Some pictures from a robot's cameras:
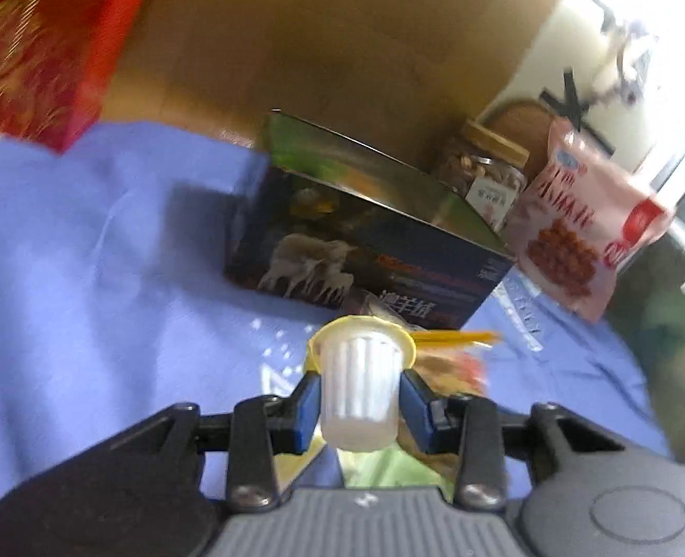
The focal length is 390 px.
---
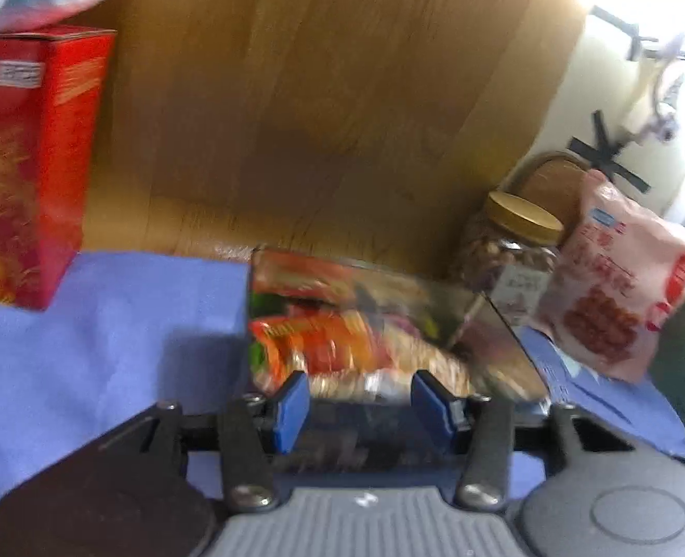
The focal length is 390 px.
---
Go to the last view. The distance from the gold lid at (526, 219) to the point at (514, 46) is seventeen centimetres.
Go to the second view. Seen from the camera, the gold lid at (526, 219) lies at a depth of thirty-four centimetres.
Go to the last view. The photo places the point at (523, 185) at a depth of forty-one centimetres.
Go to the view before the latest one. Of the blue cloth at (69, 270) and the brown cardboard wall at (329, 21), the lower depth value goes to the blue cloth.
